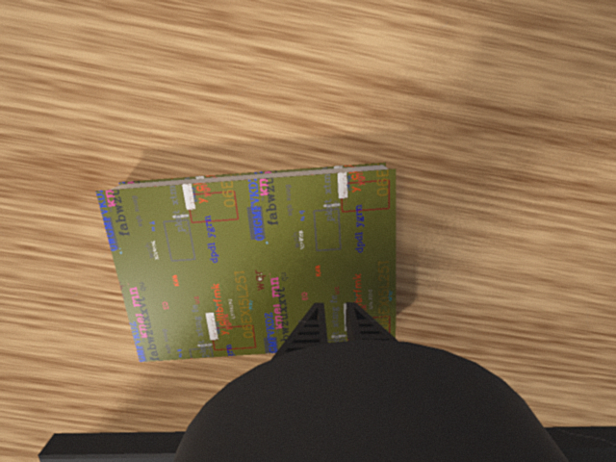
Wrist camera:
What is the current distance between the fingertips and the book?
10.2 centimetres

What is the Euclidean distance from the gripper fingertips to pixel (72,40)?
21.8 centimetres

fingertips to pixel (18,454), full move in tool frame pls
left: 25.5 centimetres / down: 21.1 centimetres / forward: 11.2 centimetres

